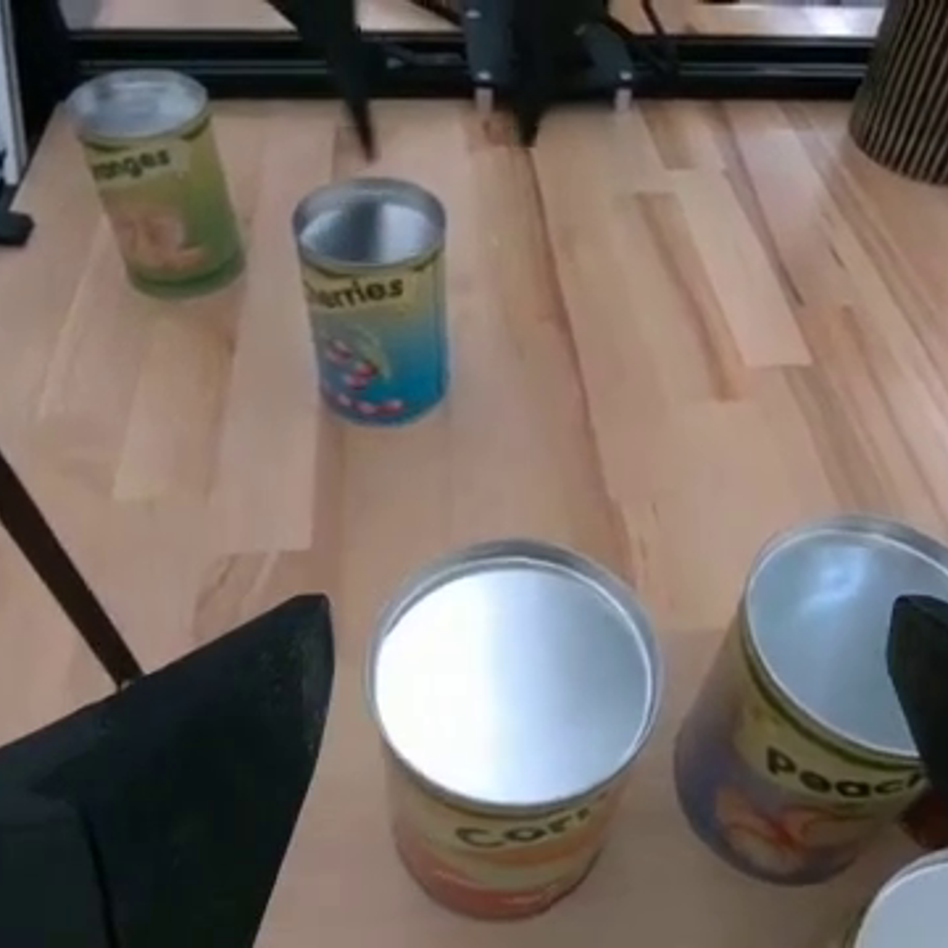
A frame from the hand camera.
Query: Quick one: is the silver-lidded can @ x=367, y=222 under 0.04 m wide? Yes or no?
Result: no
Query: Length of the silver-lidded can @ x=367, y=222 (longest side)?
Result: ~0.113 m
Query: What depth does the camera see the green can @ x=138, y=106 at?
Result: ~0.427 m
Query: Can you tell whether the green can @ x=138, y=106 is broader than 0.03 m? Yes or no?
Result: yes
